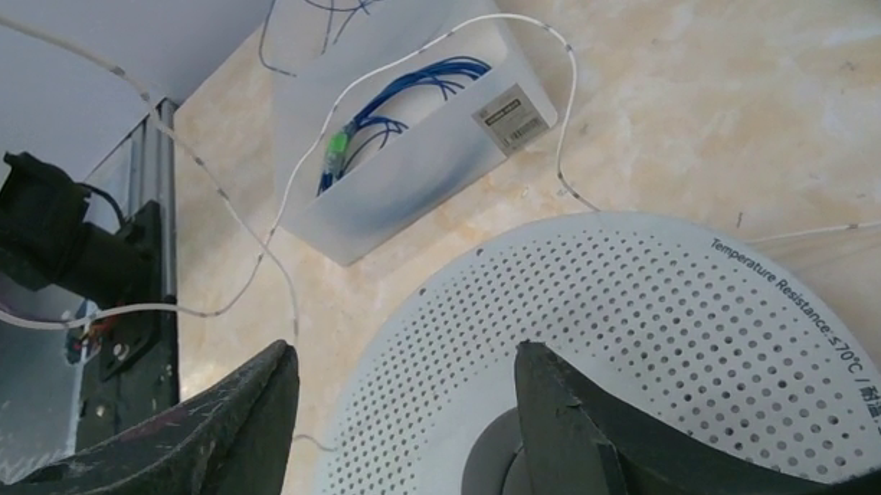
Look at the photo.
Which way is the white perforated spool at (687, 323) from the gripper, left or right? Right.
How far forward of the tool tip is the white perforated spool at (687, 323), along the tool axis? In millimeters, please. 29mm.
